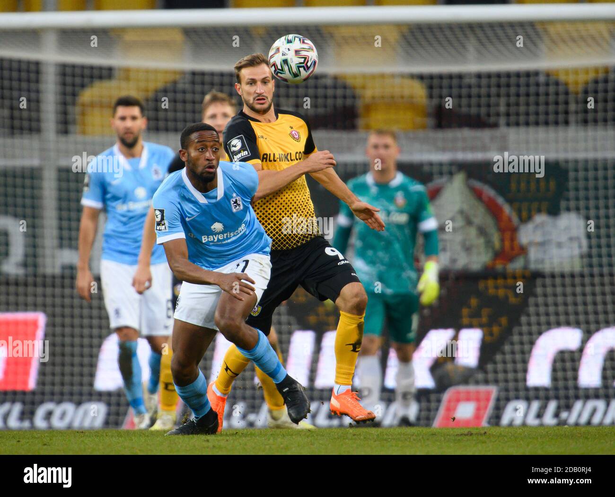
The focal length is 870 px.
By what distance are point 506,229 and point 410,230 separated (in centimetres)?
221

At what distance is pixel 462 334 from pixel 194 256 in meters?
4.26

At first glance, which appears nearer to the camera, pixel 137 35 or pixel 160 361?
pixel 160 361

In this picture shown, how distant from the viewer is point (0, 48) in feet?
29.6

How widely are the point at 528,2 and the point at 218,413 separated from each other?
8.63m

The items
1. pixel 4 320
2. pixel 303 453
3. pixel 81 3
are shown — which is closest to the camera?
pixel 303 453

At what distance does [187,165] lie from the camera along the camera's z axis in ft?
16.8

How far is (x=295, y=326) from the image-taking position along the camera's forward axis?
29.5ft

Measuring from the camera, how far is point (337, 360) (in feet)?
18.6

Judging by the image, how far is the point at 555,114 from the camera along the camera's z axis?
1059 cm

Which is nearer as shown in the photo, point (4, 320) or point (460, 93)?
point (4, 320)

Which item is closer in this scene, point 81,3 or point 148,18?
point 148,18

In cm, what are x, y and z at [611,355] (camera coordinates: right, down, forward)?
(299, 105, 857)

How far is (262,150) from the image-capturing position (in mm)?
5664

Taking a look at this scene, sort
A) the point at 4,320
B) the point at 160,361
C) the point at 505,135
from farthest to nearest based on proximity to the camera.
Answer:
the point at 505,135, the point at 4,320, the point at 160,361

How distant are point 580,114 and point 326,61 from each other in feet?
10.6

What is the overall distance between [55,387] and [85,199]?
2230 millimetres

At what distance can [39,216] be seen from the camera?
10180mm

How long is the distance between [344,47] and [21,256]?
446 cm

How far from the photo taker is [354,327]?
559cm

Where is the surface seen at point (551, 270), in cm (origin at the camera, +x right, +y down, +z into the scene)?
(269, 24, 961)

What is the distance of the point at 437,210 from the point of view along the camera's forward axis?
9.84 meters

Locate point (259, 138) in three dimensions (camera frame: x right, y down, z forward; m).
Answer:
(-0.32, -0.71, 5.66)
